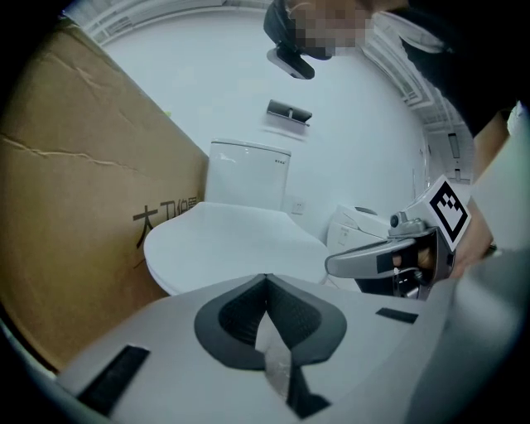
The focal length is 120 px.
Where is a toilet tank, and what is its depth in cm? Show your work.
Location: (247, 174)
Opposite edges: (207, 169), (286, 178)
Size in pixels = √((286 - 207)² + (178 - 169)²) = 80 px
Real size ≈ 33.7 cm
Depth = focal length × real size / size in pixels = 120 × 33.7 / 80 = 50.6 cm
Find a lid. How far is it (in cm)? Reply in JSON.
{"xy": [216, 140], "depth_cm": 46.7}
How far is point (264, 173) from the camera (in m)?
0.519
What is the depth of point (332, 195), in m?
0.875
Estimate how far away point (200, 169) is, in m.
0.481
